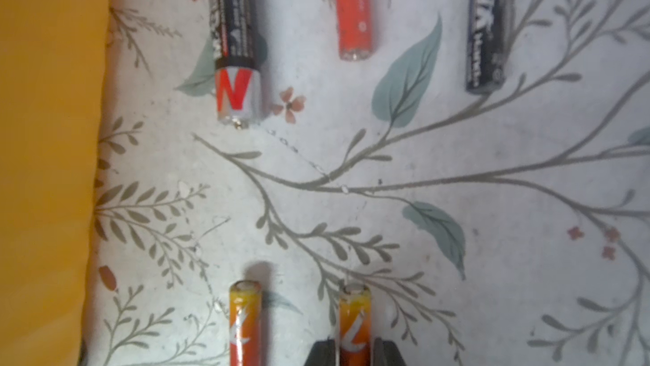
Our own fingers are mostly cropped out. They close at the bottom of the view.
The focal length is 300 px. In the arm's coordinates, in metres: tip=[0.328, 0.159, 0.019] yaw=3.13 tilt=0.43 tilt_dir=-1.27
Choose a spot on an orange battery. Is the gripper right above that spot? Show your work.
Orange battery: at (354, 316)
Where the gripper would land: (355, 360)
Offset right in the picture ≈ 0.000 m
Offset up in the picture ≈ 0.016 m
Picture right, in the arm's axes = (cos(yaw), sin(yaw)) = (cos(3.13), sin(3.13)) = (-1.000, 0.012)
Picture up, in the arm's axes = (-sin(yaw), cos(yaw)) = (-0.012, -1.000)
Move = offset right × picture right + offset up × picture up = 0.000 × (-1.000, 0.012) + 0.016 × (-0.012, -1.000) = (0.000, -0.016) m
Target = tip + move = (0.328, 0.159) + (0.000, -0.016) = (0.328, 0.143) m
Distance to move = √(0.000² + (-0.016)²) = 0.016 m
Lined up (within 0.02 m)? 0.016 < 0.02, so yes
